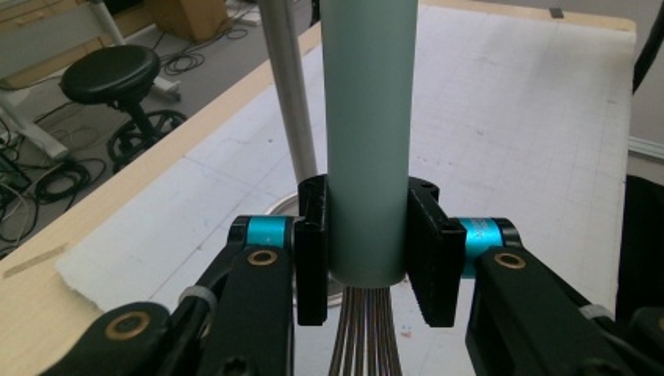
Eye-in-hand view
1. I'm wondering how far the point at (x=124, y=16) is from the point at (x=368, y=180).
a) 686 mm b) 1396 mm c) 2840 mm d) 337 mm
c) 2840 mm
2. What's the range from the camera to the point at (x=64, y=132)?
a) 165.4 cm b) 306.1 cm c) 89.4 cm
a) 165.4 cm
